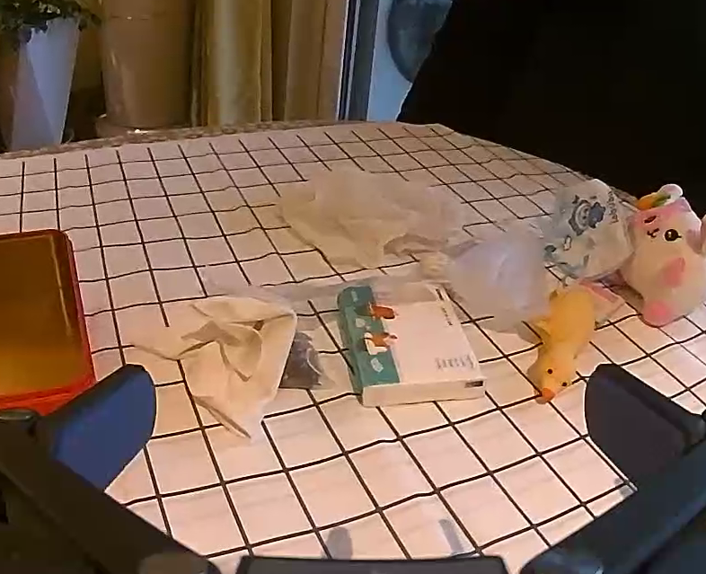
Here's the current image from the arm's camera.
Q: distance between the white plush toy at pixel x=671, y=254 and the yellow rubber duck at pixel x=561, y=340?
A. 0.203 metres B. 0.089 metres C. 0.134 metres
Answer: C
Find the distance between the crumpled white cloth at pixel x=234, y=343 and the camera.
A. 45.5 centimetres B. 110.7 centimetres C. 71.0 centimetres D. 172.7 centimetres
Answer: A
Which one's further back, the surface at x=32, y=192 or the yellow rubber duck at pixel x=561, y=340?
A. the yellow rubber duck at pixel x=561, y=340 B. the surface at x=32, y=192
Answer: B
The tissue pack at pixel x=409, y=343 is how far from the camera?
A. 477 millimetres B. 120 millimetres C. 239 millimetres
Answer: A
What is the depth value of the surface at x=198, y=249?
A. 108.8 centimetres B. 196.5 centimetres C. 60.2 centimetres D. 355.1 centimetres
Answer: C
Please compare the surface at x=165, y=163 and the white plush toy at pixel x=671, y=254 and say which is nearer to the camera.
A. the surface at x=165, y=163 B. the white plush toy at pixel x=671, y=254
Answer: B
